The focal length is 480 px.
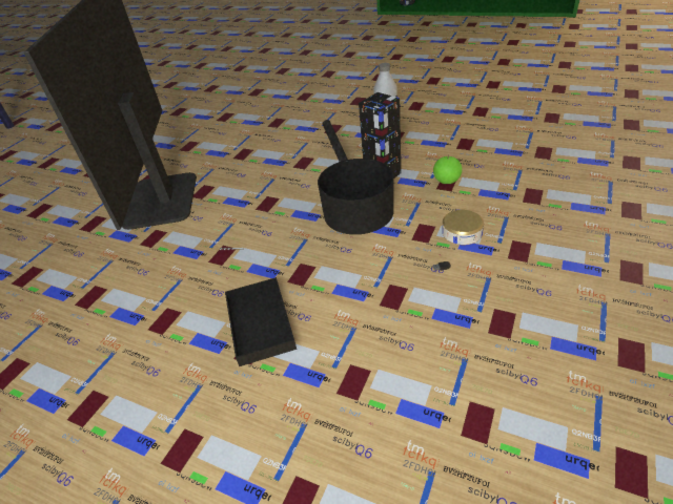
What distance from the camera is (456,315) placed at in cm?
86.2

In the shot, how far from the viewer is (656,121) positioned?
4.225 ft

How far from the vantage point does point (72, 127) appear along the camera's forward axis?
82.6 cm

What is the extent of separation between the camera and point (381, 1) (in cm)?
226.1

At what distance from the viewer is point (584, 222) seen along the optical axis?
1014 millimetres

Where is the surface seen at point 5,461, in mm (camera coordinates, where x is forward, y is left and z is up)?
(741, 513, -325)

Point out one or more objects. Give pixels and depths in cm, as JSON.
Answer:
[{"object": "pot", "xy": [355, 186], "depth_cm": 117.1}, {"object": "monitor", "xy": [108, 116], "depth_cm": 99.2}, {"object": "can", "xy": [463, 227], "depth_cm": 98.9}, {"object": "box", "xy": [381, 130], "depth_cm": 109.6}]

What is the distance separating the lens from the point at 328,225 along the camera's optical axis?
1.095 meters

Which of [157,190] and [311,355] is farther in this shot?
[157,190]

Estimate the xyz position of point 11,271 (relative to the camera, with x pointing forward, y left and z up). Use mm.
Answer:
(1097, 748, -45)

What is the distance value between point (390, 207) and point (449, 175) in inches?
7.13

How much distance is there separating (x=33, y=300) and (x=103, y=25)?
615 mm

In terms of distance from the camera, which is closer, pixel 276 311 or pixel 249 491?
pixel 249 491

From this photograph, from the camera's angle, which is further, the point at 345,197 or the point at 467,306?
the point at 345,197

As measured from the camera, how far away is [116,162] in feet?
3.250

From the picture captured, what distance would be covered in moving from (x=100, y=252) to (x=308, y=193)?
511 mm

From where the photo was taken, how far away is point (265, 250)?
1.056m

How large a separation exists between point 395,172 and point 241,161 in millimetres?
455
